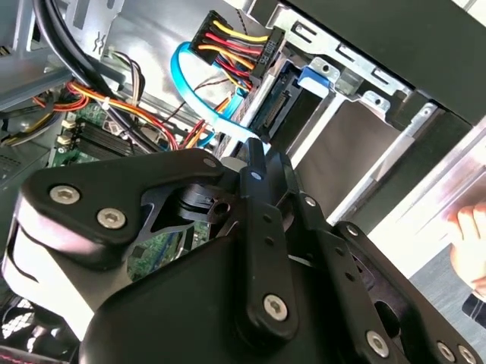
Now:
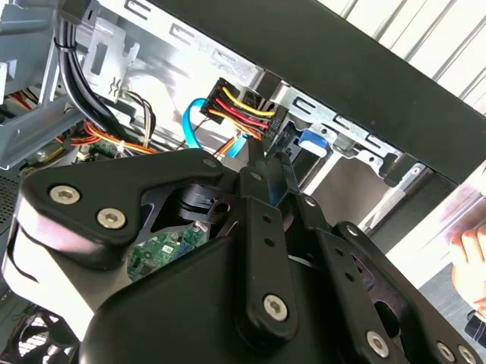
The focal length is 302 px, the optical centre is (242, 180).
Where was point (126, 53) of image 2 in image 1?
[110, 5]
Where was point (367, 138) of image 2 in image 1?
[374, 72]
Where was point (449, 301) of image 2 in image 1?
[446, 292]
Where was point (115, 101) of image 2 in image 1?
[100, 59]
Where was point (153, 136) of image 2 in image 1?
[142, 102]
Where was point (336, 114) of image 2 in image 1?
[340, 43]
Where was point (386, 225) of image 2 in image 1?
[394, 176]
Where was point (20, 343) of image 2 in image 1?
[4, 324]
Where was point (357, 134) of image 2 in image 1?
[362, 67]
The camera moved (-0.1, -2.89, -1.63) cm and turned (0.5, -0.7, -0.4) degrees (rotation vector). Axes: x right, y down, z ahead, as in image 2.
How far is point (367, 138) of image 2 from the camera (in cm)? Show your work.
Match in image 1: (374, 72)
Lens distortion: small
Corrected for the turn = (374, 72) rotated by (-0.5, 0.7, 0.4) degrees = (379, 75)
Shift in y = 75 - 138 = -63 px
Pixels from centre = 75 - 180 = -105 px
Depth = (focal length × move down - pixels from centre × move ahead) / shift = (302 × (-2.89) - (-105) × (-1.63)) / (-63) = (-872.78 - 171.15) / (-63) = -1043.93 / (-63) = 16.6 cm
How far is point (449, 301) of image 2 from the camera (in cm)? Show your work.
Match in image 1: (446, 292)
Lens distortion: small
Corrected for the turn = (446, 292) rotated by (-0.5, 0.7, 0.4) degrees = (451, 297)
Shift in y = 297 - 301 = -4 px, too small to triangulate
Depth ≈ 169.9 cm
